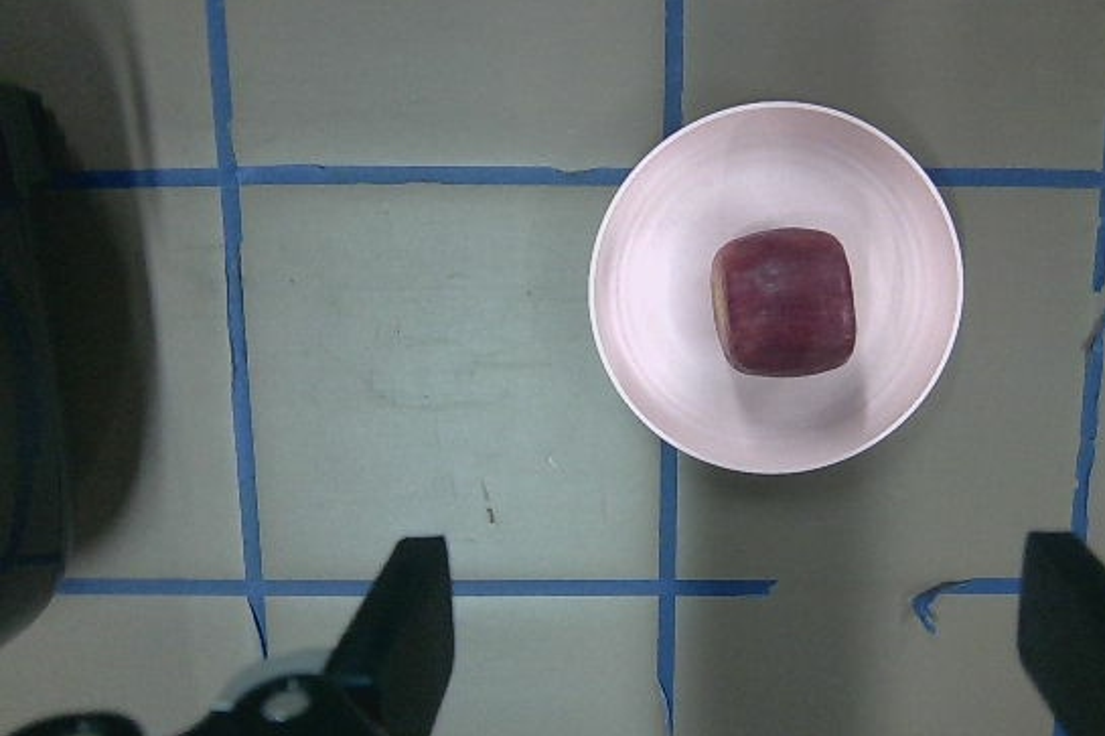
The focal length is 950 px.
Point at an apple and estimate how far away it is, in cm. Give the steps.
Location: (785, 301)
Edges: (777, 231), (790, 376)
Size in pixels = √((790 − 777)² + (376 − 231)²) = 146 px
Actual size ≈ 7.0 cm
Distance from the camera = focal length × actual size ÷ size in pixels = 950 × 7.0 ÷ 146 = 45.5 cm
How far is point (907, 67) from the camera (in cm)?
50.3
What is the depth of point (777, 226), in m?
0.511
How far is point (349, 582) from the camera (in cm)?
54.5
